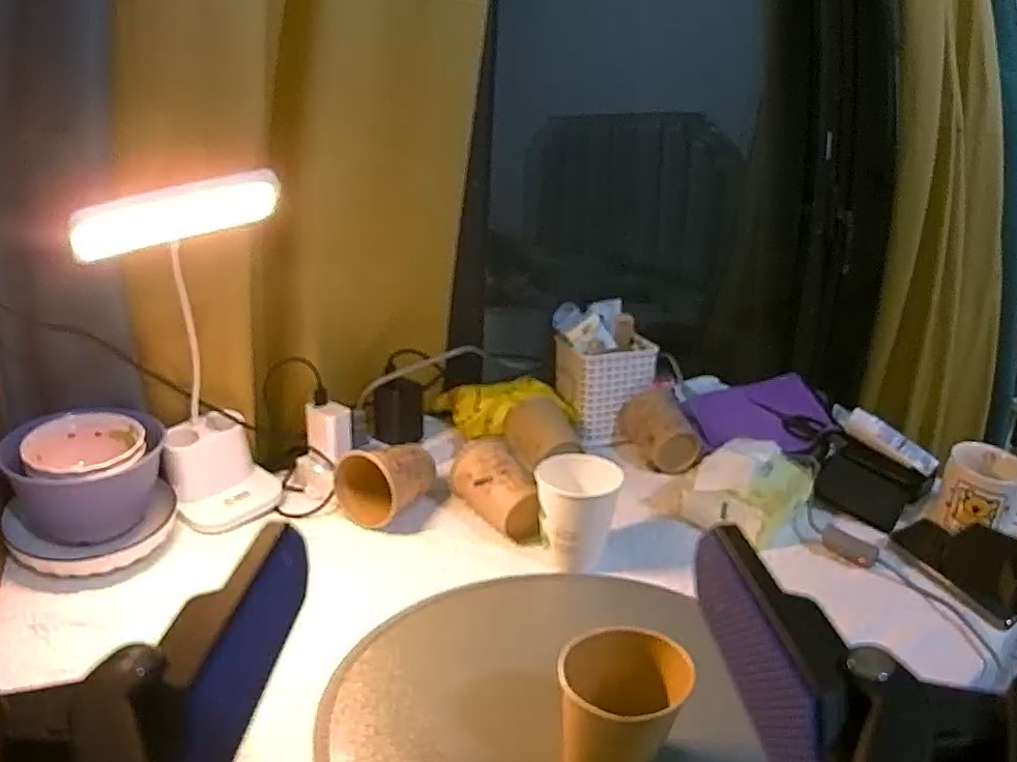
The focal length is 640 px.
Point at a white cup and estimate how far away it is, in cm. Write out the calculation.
Location: (578, 489)
Edge pixels: (579, 453), (579, 572)
Span in pixels = 572 - 453 = 119 px
True span ≈ 9.9 cm
Distance from the camera = focal length × true span / span in pixels = 640 × 9.9 / 119 = 53.2 cm
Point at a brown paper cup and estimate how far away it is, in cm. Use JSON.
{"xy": [623, 680], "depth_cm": 32.1}
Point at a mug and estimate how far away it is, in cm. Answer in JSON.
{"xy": [980, 489], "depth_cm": 47.0}
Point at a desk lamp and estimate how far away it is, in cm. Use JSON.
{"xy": [221, 489], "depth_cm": 56.1}
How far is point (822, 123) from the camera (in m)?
1.070
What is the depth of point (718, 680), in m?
0.374
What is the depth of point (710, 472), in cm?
56.0
